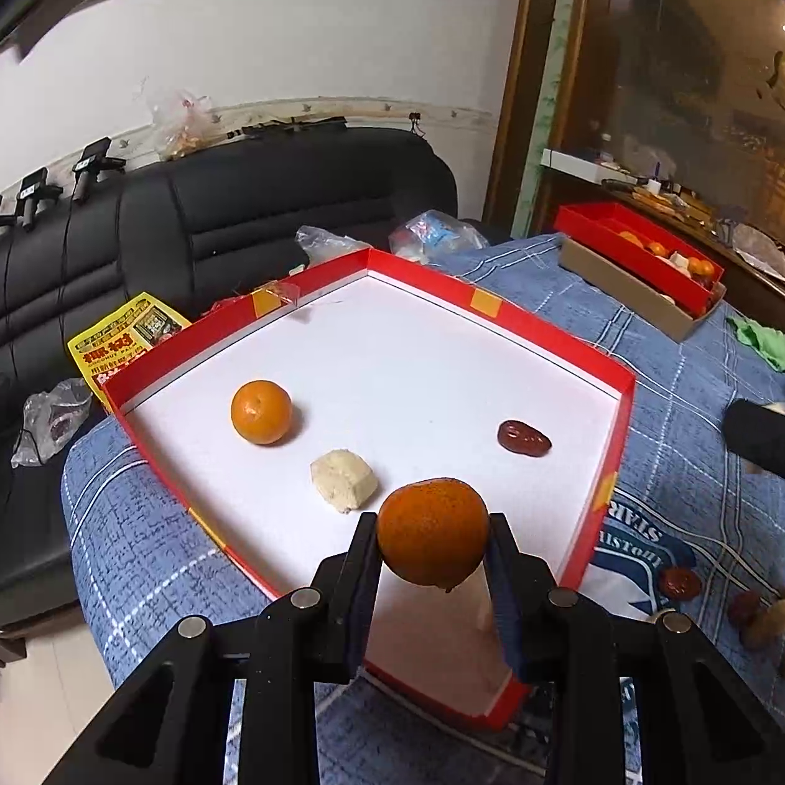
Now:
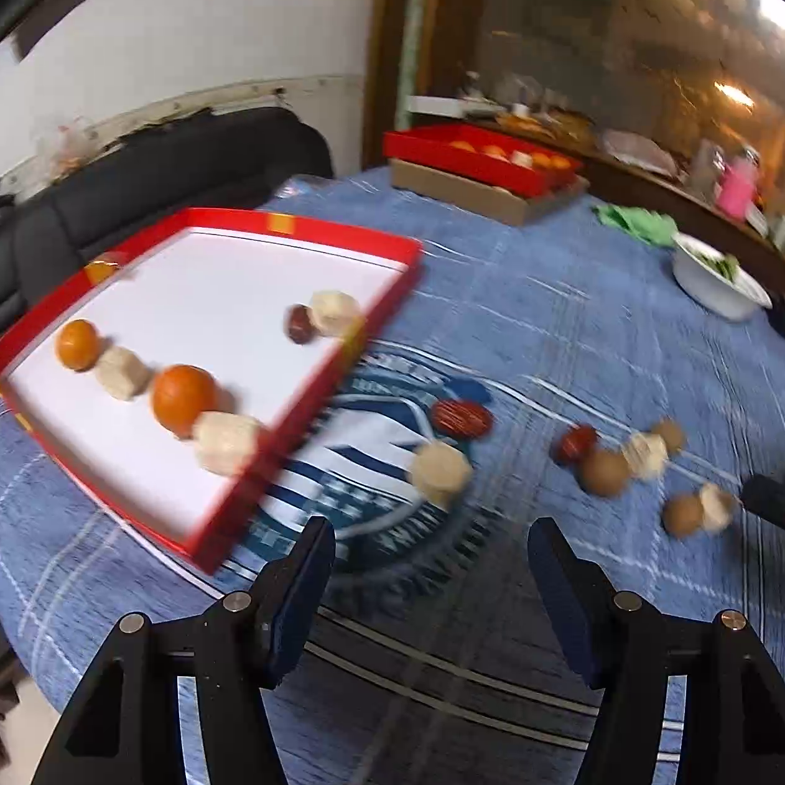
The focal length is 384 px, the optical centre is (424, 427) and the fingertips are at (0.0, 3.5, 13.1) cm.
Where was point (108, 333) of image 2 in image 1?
[297, 400]
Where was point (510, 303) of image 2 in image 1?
[695, 448]
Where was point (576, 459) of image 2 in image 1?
[747, 622]
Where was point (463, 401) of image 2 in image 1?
[679, 565]
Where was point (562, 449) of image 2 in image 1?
[736, 610]
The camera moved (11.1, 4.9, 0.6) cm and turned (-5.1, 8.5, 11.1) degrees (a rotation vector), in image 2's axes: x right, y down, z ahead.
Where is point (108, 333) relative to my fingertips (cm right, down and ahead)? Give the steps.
Same point in image 1: (297, 400)
Lens distortion: too large to triangulate
Estimated depth ≈ 20.0 cm
Right of the camera ≈ -22.8 cm
Down from the camera ≈ -6.8 cm
Offset = (right, down, depth) - fingertips = (-22.8, -6.8, 20.0) - (0.0, 3.5, 13.1) = (-22.8, -10.3, 6.9) cm
Between the fingers? no
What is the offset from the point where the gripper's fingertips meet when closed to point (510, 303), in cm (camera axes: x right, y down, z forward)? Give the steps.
Same point in image 1: (695, 448)
Lens distortion: too large to triangulate
Estimated depth ≈ 27.8 cm
Right of the camera ≈ 6.6 cm
Down from the camera ≈ -9.6 cm
Offset = (right, down, depth) - fingertips = (6.6, -9.6, 27.8) - (0.0, 3.5, 13.1) = (6.6, -13.1, 14.7) cm
Between the fingers? no
